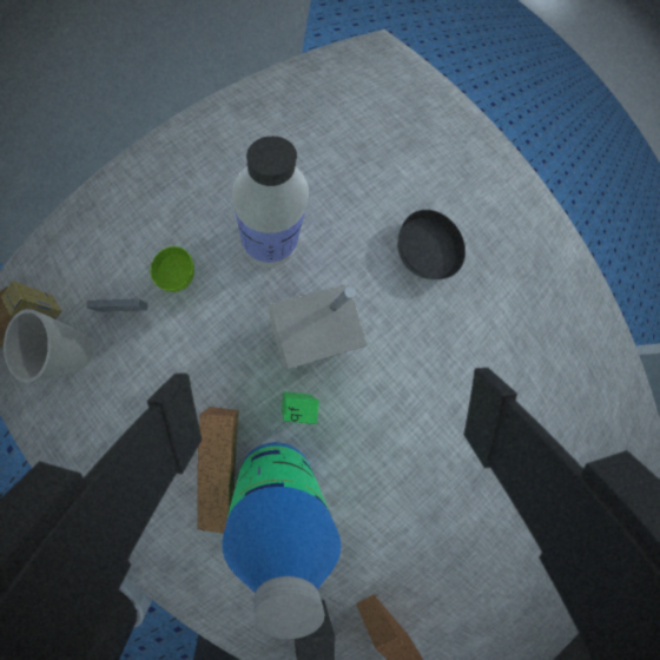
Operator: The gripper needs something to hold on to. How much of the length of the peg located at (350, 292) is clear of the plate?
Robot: 2.0 inches.
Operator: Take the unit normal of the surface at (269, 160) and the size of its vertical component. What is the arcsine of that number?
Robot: 90°.
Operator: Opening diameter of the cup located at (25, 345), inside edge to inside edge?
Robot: 2.1 inches.
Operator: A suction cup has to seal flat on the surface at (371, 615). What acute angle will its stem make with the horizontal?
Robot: 0°.
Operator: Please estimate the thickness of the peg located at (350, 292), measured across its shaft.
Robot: 0.3 inches.
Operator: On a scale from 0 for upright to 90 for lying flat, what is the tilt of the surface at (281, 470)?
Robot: 0°.
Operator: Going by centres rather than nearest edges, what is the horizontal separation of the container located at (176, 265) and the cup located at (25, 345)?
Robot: 5.3 inches.
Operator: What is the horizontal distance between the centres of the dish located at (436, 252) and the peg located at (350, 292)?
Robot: 5.7 inches.
